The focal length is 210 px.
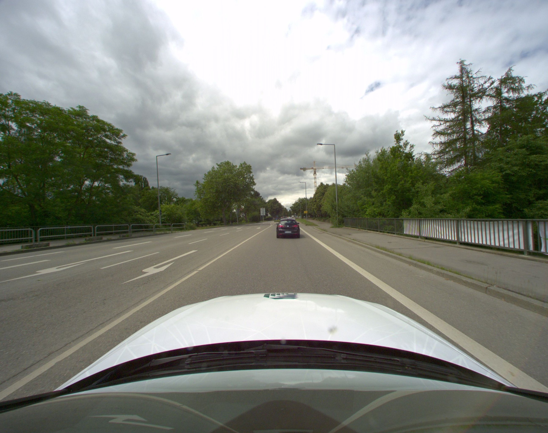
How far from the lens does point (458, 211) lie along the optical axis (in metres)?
14.0

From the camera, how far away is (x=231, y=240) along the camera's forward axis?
14.3m

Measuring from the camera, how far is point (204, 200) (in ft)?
140

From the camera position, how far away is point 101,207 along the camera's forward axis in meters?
20.6

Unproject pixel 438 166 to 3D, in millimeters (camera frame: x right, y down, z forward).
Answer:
(15394, -4605, 19657)

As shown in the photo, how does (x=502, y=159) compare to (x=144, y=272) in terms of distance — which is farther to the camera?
(x=502, y=159)

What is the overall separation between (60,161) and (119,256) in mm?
11508

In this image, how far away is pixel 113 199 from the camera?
25.9 metres

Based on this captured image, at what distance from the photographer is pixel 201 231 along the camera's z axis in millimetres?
26317

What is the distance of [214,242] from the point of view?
13.2m

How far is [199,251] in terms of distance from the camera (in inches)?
382

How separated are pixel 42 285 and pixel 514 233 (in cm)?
1277

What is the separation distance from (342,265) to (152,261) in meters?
6.79

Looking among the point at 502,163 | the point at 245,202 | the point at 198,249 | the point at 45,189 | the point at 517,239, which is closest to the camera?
the point at 517,239

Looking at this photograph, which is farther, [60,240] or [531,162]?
[60,240]

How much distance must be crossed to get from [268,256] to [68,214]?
67.5 ft

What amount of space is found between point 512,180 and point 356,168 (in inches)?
438

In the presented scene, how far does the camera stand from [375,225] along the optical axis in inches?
595

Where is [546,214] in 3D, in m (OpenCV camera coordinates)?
(15.93, -0.03, 12.14)

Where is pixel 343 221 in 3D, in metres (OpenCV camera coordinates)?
(8.57, 0.76, 26.97)

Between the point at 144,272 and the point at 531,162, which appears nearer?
the point at 144,272

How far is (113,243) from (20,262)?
246 inches

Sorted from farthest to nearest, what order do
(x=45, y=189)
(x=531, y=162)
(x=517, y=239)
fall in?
(x=45, y=189), (x=531, y=162), (x=517, y=239)
